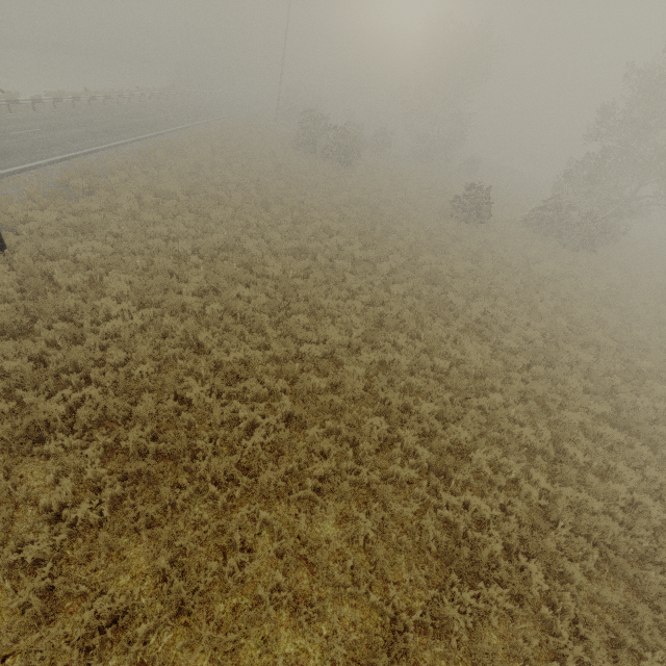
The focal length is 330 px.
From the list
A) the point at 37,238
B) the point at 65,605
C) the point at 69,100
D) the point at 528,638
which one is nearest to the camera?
the point at 65,605

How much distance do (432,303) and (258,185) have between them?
1406 centimetres

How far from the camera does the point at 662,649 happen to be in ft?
18.3

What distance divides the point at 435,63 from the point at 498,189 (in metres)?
16.3

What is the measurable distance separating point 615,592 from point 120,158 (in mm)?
25164

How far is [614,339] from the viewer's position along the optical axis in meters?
14.3

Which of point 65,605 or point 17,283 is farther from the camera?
point 17,283

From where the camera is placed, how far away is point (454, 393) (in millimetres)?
9594

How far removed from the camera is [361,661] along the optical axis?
4891mm

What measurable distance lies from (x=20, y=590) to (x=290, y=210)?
16.8 metres

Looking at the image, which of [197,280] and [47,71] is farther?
[47,71]

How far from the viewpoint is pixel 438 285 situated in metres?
14.5

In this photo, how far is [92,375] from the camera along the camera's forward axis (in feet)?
24.2

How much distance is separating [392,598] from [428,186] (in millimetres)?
30968

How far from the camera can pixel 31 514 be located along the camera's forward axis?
5461mm

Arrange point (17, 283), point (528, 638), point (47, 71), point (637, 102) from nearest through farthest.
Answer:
point (528, 638) < point (17, 283) < point (637, 102) < point (47, 71)

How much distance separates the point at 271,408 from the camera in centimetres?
809

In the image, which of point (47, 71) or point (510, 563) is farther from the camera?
point (47, 71)

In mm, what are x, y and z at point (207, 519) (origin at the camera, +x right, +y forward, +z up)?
(-2173, 5770, -3236)

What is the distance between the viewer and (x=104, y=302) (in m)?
9.08
